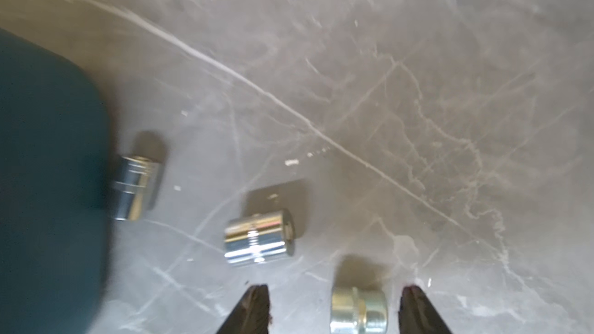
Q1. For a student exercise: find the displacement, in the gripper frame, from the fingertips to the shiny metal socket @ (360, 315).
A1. 0.014 m to the right, then 0.037 m down, then 0.022 m forward.

